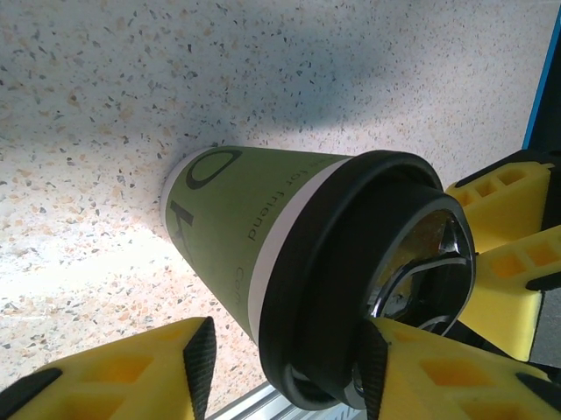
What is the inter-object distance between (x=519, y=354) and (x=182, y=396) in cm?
12.3

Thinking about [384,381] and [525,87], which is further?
[525,87]

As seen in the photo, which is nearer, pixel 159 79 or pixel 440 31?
pixel 159 79

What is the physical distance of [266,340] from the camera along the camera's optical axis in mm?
89

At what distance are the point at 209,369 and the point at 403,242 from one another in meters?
0.062

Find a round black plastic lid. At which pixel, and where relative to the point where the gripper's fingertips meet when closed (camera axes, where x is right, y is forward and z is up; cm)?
(352, 291), offset (1.6, -1.1, 1.5)

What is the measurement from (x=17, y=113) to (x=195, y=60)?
77mm

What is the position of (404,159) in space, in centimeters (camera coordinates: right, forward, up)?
(3.6, 10.0, 1.5)

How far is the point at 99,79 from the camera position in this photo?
0.458ft

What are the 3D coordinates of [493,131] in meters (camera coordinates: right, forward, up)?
(0.276, 0.438, 0.101)

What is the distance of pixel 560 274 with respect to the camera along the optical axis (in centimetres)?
10.9

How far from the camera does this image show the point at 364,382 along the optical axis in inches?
3.33

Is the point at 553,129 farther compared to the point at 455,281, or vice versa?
the point at 553,129

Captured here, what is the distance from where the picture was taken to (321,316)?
85mm

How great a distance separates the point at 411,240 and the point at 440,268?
3.0cm

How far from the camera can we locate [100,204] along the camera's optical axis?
153 mm

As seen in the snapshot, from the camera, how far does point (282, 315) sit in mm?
85

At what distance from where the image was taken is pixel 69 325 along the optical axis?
159 millimetres
